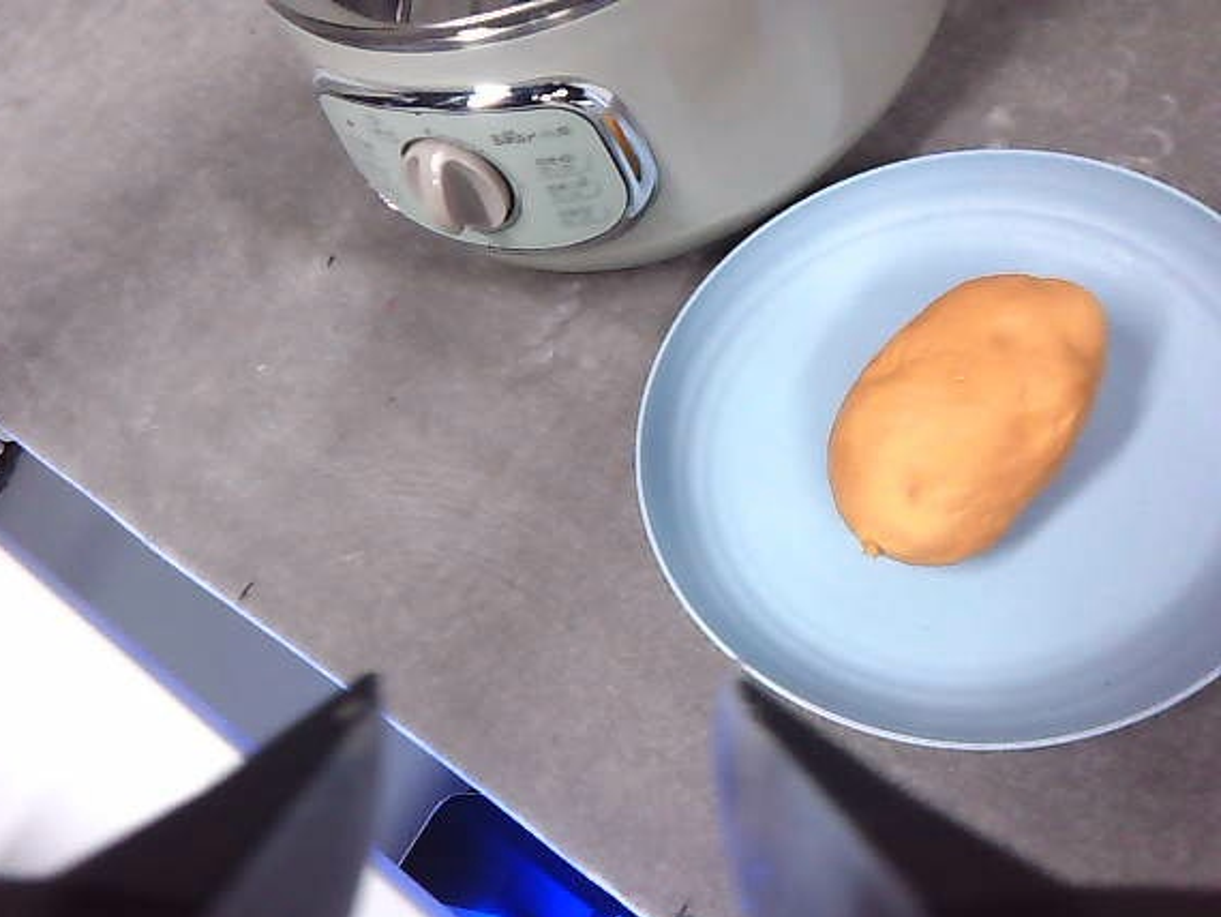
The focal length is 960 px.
Q: Compute the real length of the potato. Measure in mm. Roughly is fine. Just the number.
A: 93
Q: Would you mind estimating how wide the potato is in mm? Roughly is fine. Just the number.
A: 59
Q: Please tell me the depth of the potato as seen from the camera. Measure in mm. Roughly is fine. Just the number.
A: 266
